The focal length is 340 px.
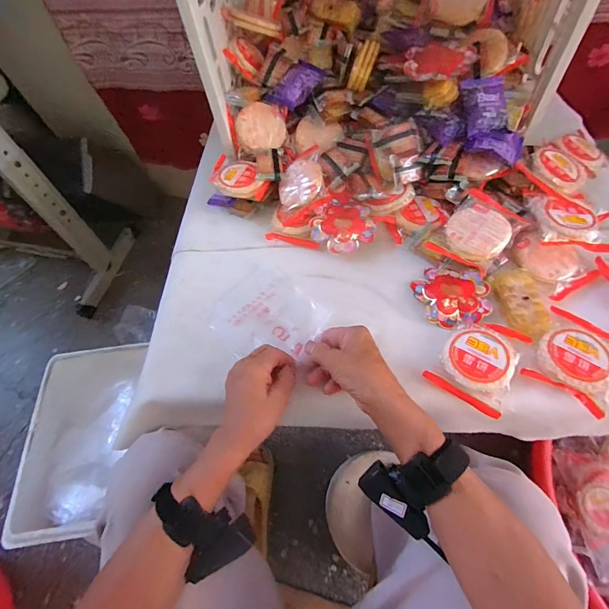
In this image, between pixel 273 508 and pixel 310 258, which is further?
pixel 273 508

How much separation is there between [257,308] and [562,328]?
1.246ft

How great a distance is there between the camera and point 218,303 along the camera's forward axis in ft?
1.591

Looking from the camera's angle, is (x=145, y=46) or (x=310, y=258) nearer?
(x=310, y=258)

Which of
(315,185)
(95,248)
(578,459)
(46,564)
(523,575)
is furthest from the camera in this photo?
(95,248)

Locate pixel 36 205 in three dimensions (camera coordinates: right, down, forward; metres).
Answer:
(-0.655, -0.242, 0.831)

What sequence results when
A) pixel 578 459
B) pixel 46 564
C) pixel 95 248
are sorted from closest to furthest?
pixel 578 459 → pixel 46 564 → pixel 95 248

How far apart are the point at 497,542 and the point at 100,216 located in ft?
3.777

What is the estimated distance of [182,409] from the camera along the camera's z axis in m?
0.430

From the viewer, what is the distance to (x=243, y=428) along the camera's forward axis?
34.7 centimetres

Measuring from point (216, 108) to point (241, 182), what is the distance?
0.360 feet

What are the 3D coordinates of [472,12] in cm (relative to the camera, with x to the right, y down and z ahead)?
(23.1, -40.3, 46.9)

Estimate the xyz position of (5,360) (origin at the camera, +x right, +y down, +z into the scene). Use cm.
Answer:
(-84.2, 15.7, 95.6)

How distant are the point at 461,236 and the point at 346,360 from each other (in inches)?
9.37

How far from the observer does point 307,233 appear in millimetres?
513

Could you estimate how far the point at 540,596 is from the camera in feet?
0.796

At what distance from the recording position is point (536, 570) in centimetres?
25.2

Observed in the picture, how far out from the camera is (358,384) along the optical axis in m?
0.330

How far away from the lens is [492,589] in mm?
259

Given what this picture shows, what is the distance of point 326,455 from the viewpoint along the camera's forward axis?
0.821 meters

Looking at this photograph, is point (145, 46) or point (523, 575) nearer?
point (523, 575)

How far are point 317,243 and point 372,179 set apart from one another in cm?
13.9

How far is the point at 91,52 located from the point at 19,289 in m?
0.730
